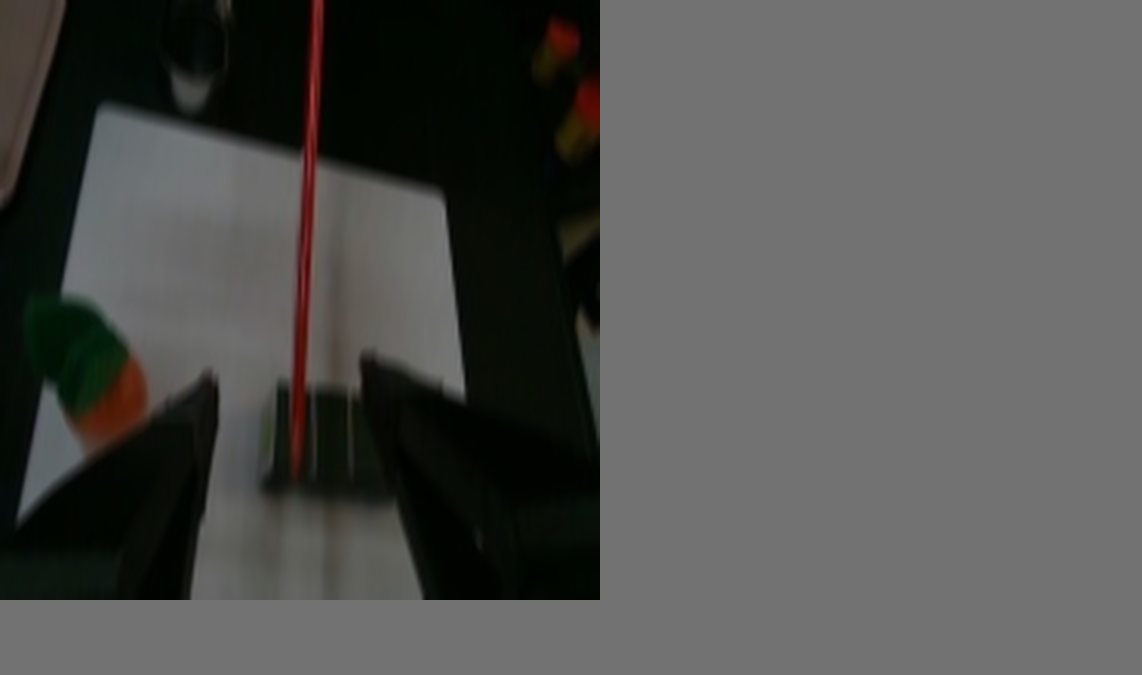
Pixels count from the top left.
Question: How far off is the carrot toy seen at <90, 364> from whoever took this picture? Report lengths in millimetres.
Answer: 151 mm

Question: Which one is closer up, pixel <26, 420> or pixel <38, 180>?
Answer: pixel <26, 420>

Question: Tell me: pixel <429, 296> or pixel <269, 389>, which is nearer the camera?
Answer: pixel <269, 389>

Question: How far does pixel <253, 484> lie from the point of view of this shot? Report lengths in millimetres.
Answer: 290 mm

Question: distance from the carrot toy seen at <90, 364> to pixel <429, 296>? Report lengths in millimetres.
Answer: 279 mm

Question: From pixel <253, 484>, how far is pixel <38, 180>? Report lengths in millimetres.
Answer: 205 mm

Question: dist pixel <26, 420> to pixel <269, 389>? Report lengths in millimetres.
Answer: 143 mm

